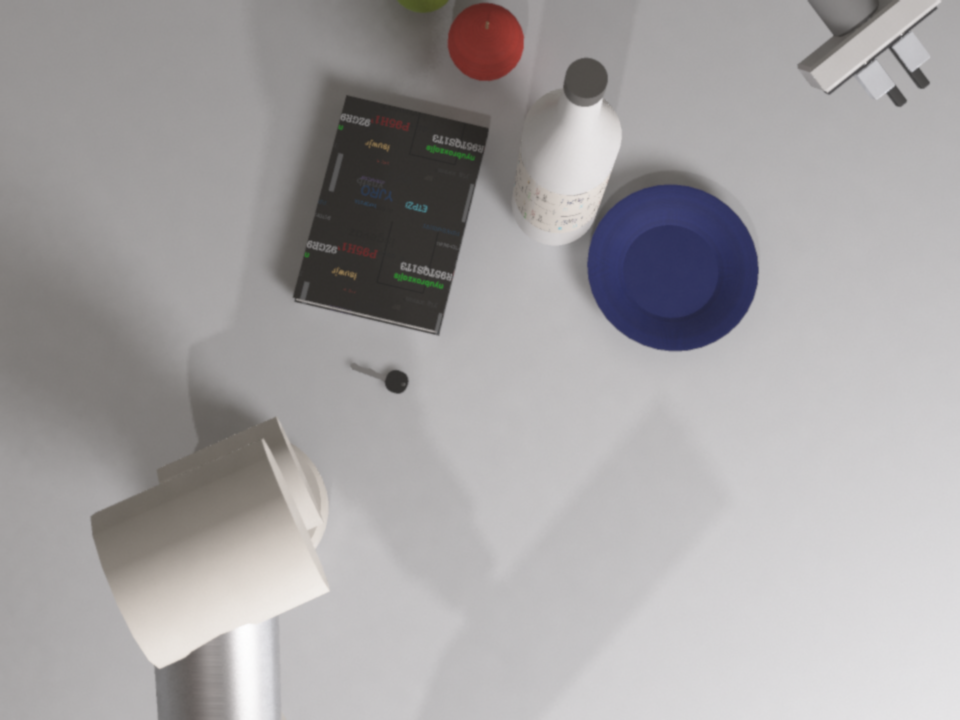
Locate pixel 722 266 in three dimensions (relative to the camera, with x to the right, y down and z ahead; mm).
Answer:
(213, -82, 1337)

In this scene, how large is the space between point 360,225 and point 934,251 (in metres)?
0.51

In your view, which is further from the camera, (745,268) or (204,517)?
(745,268)

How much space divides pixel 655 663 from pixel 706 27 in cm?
57.2

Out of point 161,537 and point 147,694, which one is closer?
point 161,537

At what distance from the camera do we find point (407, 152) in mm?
1338

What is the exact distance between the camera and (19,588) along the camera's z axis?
1.27 metres

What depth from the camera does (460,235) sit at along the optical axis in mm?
1325

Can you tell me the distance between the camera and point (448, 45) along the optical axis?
133.7 centimetres

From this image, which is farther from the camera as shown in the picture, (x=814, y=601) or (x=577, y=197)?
(x=814, y=601)

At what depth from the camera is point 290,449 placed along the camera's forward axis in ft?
3.85

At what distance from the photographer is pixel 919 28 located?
1.39m

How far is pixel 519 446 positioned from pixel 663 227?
0.767 ft

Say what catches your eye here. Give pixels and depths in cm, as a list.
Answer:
- book [391,215]: 132.6 cm
- plate [673,267]: 133.7 cm

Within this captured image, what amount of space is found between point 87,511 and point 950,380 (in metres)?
0.75

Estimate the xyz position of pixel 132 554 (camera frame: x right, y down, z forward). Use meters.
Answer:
(-0.179, 0.100, 0.784)

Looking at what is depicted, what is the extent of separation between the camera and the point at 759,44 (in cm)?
138.4

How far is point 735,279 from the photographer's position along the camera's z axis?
4.361 feet
